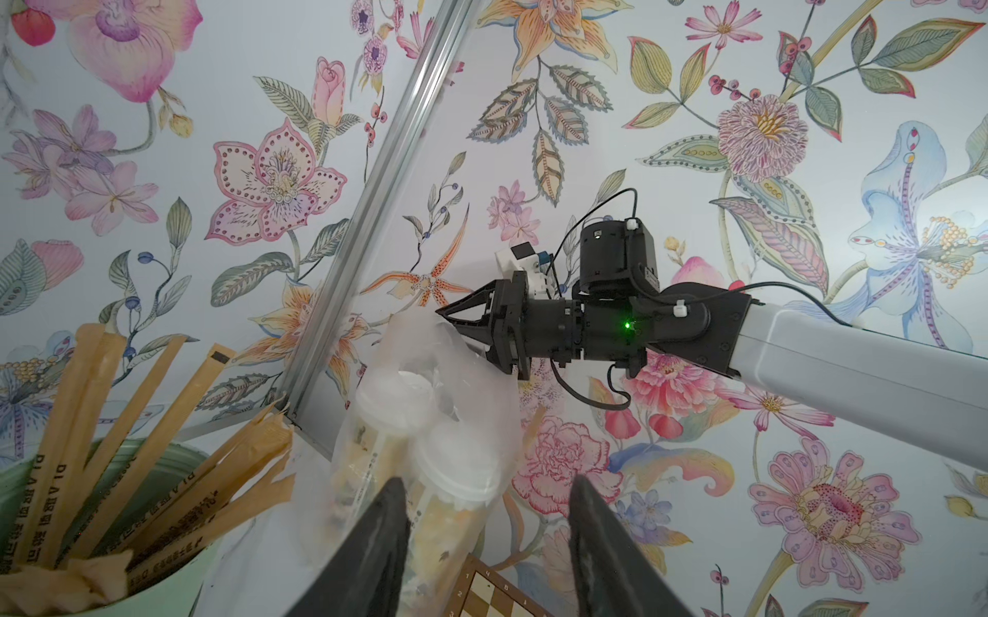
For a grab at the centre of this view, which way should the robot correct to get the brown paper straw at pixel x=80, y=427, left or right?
Left

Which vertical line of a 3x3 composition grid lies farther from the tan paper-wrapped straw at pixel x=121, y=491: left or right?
Right

